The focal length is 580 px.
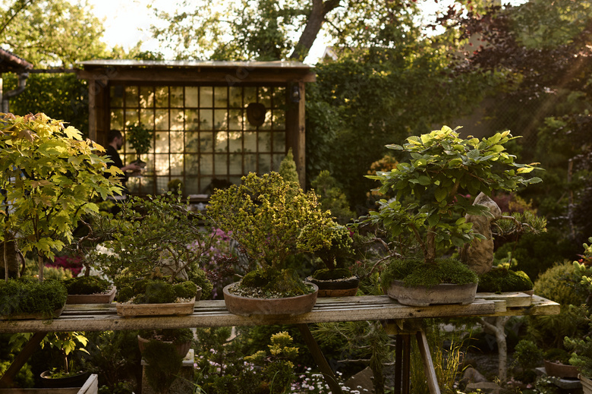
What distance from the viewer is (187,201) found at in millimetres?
3653

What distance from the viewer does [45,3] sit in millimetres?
16850

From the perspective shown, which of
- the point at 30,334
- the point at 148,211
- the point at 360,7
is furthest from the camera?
the point at 360,7

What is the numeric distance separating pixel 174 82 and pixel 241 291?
28.4 ft

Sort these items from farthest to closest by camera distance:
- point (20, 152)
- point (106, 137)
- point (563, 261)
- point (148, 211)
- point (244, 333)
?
point (106, 137)
point (563, 261)
point (244, 333)
point (148, 211)
point (20, 152)

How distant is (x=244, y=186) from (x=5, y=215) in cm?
127

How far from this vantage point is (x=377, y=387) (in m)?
4.10

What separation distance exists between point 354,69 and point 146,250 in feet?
28.7

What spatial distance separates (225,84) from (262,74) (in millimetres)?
1924

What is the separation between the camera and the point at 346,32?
48.2ft

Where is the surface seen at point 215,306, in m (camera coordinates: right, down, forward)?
(-0.44, 0.61, 3.24)

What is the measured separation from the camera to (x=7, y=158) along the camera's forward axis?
2.90 meters

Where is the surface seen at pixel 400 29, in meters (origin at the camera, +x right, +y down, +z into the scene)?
(2.37, -3.81, 13.10)

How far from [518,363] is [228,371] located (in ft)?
8.72

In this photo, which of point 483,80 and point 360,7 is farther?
point 360,7

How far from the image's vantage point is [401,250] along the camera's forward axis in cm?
353

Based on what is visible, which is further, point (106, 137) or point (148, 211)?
point (106, 137)

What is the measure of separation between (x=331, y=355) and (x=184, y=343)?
2014 millimetres

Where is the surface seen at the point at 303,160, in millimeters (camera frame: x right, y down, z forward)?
(119, -593, 9430)

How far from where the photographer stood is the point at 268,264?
10.7 ft

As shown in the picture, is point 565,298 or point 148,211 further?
point 565,298

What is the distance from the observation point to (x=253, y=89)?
11.3 metres

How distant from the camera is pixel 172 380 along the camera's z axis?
3347 mm
